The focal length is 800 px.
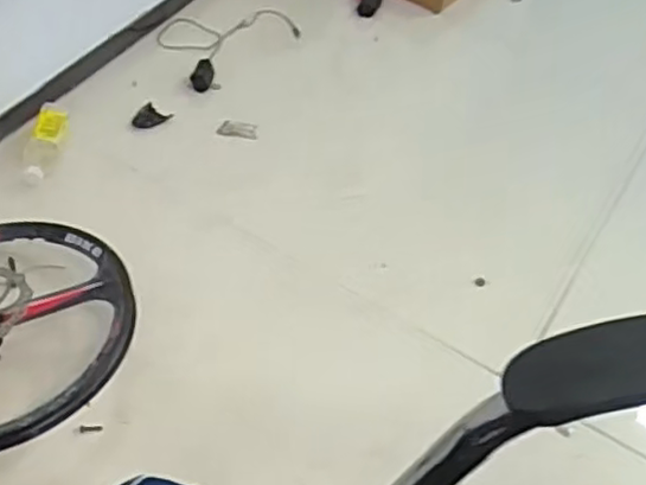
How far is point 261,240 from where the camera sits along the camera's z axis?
52.40 inches

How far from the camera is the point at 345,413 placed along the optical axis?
122.9 centimetres

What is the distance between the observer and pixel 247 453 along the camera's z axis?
116.7 centimetres

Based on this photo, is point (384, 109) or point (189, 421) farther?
point (384, 109)

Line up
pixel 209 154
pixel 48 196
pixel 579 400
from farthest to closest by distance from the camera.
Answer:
1. pixel 209 154
2. pixel 48 196
3. pixel 579 400

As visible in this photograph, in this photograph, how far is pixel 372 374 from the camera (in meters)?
1.257

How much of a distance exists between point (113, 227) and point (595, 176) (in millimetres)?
851

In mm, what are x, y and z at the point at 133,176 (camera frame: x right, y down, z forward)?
(-328, -116, 1354)

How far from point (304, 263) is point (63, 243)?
0.391m

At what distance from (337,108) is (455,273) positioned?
1.676ft

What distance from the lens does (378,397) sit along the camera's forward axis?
1.239m

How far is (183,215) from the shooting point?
4.333ft

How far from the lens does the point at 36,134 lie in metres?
1.330

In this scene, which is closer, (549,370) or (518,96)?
(549,370)

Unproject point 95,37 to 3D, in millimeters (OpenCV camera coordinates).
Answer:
(-470, -425, 1618)

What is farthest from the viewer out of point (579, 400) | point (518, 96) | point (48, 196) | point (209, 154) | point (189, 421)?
point (518, 96)

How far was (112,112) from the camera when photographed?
4.748ft

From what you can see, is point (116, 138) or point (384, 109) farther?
point (384, 109)

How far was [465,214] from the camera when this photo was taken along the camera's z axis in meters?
1.406

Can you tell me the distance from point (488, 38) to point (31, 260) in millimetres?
1127

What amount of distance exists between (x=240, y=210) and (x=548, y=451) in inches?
23.51

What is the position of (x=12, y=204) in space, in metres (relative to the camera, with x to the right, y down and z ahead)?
(-0.517, -0.065, 1.274)

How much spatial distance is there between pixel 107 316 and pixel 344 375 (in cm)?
37.8
